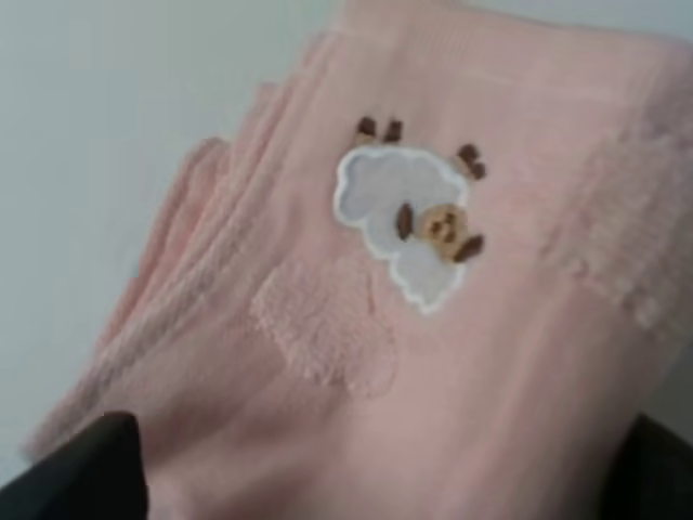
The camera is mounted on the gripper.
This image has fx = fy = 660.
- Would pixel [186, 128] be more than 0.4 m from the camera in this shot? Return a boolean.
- False
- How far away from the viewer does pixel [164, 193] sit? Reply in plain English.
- The depth of pixel [164, 193] is 0.213 m.
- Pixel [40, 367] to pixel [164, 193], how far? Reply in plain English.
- A straight line from pixel [40, 367] to pixel [164, 193] would be 0.070 m long.
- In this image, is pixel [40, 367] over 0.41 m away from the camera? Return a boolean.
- False
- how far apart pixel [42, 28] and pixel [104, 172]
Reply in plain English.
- Measured in 3D, the distance from pixel [42, 28] to pixel [104, 172] is 0.058 m.
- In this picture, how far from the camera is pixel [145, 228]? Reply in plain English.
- Pixel [145, 228] has a depth from the camera of 0.213 m.
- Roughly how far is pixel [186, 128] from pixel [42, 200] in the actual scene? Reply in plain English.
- A string stretched from pixel [186, 128] to pixel [42, 200] would measure 0.057 m.
